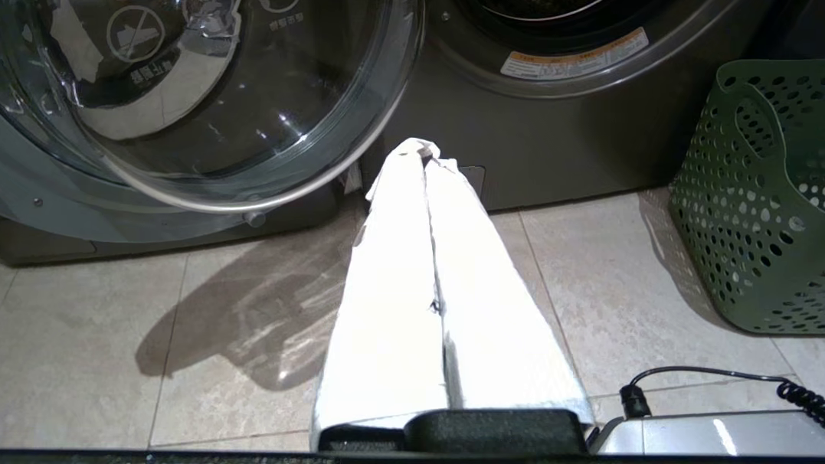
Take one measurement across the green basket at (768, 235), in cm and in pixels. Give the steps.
True size ~ 46.1 cm
Edges: (768, 60), (768, 333)
Size in the image = 333 - 60 = 273 px
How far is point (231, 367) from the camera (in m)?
0.865
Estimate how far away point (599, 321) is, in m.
0.880
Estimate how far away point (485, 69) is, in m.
0.818
